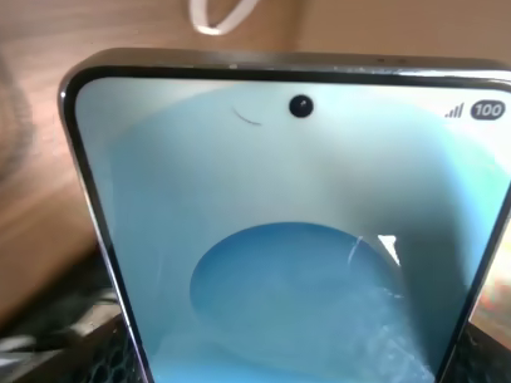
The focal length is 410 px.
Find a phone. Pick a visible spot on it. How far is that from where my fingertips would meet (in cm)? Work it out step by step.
Where the fingertips would meet: pixel (290, 334), depth: about 9.5 cm
Phone: pixel (303, 178), depth: about 6.7 cm
Ahead = object depth - fingertip depth = 6.7 - 9.5 = -2.8 cm
Right of the fingertips: about 0.2 cm
Down from the fingertips: about -3.6 cm
Distance = sqrt(ahead^2 + right^2 + down^2) = sqrt((-2.8)^2 + 0.2^2 + (-3.6)^2) = 4.6 cm
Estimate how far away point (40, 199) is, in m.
0.37
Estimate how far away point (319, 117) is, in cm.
6.2
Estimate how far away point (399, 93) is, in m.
0.06
